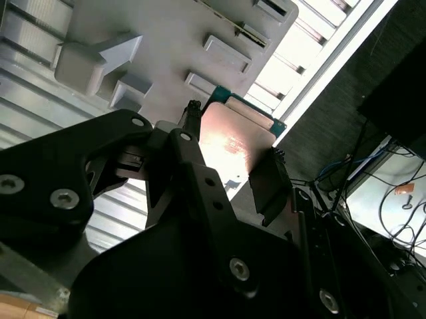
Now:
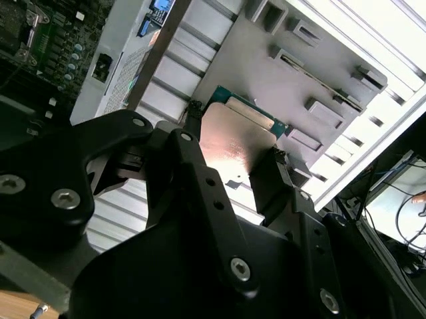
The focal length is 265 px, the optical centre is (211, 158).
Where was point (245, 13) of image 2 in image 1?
out of view
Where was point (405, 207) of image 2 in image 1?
[387, 199]
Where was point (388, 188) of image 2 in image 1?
[369, 178]
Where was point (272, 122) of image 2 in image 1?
moved
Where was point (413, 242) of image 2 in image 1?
[398, 237]
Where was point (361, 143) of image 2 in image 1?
[282, 96]
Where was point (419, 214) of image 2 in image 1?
[403, 207]
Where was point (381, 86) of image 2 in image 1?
[285, 13]
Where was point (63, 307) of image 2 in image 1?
on the gripper
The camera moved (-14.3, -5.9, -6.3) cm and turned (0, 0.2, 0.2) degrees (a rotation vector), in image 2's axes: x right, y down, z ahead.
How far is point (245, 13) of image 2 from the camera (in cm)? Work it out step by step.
Same point in image 1: out of view, so can't triangulate
Depth ≈ 31.3 cm
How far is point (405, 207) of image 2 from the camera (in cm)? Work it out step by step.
Same point in image 1: (387, 199)
Lens distortion: small
Corrected for the turn = (387, 199) rotated by (0, -0.2, -0.2) degrees = (386, 198)
Disparity in x = 386 − 405 = -19 px
Pixels from centre = 386 − 211 = 175 px
Depth = (focal length × move right − pixels from centre × move ahead) / disparity = (265 × (-14.3) − 175 × (-6.3)) / (-19) = (-3789.5 − (-1102.5)) / (-19) = -2687 / (-19) = 141.4 cm
